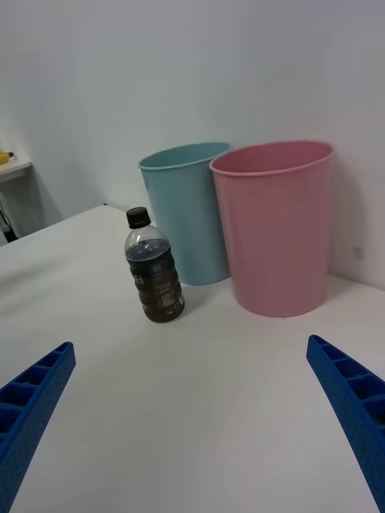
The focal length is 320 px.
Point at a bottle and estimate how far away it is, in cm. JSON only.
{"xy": [155, 276], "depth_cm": 45.9}
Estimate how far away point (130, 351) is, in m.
0.463
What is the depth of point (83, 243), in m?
0.854
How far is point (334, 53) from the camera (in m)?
0.387
